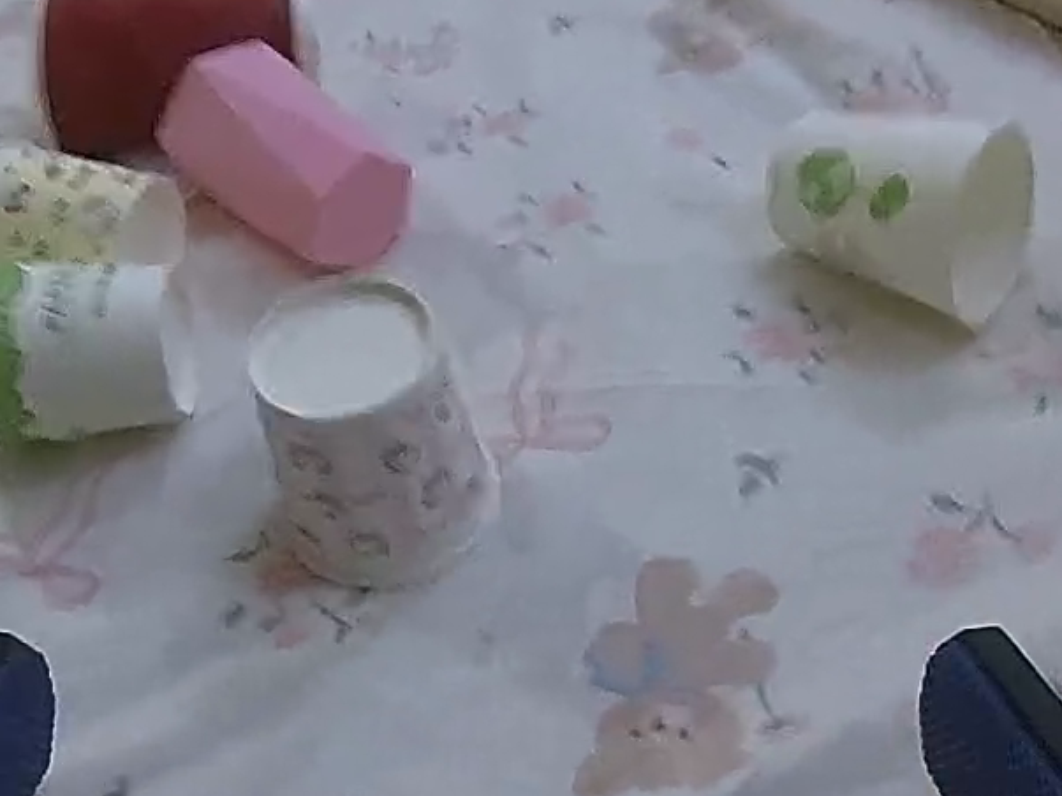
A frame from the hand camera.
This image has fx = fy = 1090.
What's the patterned white paper cup at (386, 479)'s width, in centimetres? Reply in plain English.

Edge to edge, the patterned white paper cup at (386, 479) spans 5.5 centimeters.

From where this photo was taken, how far away is the patterned white paper cup at (386, 479), in centimetres? Reply in plain English.

The patterned white paper cup at (386, 479) is at a depth of 28.9 centimeters.

How long is it, the patterned white paper cup at (386, 479), in centimetres? Reply in plain English.

The longest side of the patterned white paper cup at (386, 479) is approximately 9.0 centimeters.

